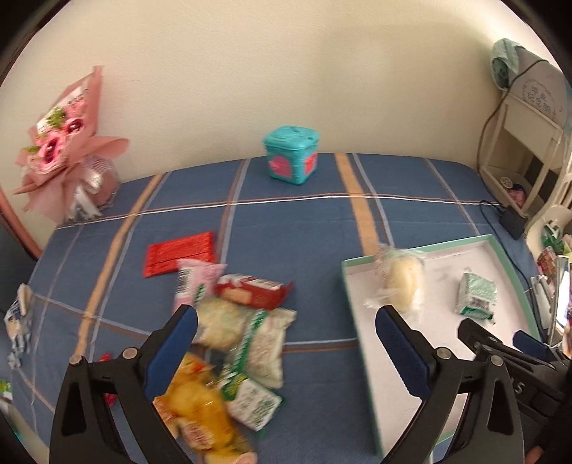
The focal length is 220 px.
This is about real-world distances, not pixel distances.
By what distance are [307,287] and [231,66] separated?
44.5 cm

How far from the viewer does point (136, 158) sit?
462 millimetres

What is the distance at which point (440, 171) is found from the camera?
405 mm

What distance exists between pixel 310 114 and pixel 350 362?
1.518 ft

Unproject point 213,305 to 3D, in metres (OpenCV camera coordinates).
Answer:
(-0.070, 0.060, 0.203)

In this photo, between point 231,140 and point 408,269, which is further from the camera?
point 231,140

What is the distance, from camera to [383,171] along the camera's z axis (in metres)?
0.397

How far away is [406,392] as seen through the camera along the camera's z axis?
16.6 cm

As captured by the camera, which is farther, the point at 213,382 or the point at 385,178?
the point at 385,178

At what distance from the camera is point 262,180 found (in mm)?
395

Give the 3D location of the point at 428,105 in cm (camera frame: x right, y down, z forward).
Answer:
(34.1, -33.3, 36.0)

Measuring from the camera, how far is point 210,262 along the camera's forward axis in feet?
0.921

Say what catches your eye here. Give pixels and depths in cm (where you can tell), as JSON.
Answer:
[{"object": "green-and-white snack packet", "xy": [477, 294]}, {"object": "flat red packet", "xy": [178, 252], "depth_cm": 29.3}, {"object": "pink bouquet", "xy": [60, 142]}, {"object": "teal toy box", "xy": [291, 159], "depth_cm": 34.0}, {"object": "clear wrapper", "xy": [403, 281]}]

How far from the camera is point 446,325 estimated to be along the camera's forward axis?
203mm

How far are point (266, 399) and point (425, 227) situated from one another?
32.3cm

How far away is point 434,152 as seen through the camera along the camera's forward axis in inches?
17.55

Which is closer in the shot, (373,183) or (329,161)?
(373,183)

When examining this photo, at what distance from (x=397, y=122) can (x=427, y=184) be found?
17.0 centimetres
